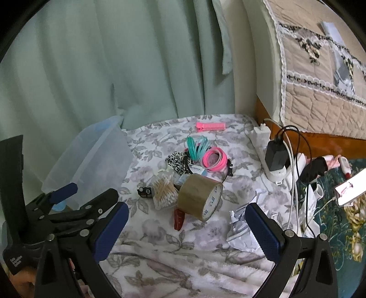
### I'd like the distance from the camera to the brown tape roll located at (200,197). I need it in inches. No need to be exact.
9 in

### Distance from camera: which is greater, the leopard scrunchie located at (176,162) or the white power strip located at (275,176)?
the leopard scrunchie

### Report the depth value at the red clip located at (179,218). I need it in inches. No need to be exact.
11 in

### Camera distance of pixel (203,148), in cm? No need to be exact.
37 cm

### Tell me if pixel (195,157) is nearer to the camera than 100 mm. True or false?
false

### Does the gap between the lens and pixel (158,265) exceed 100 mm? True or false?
true

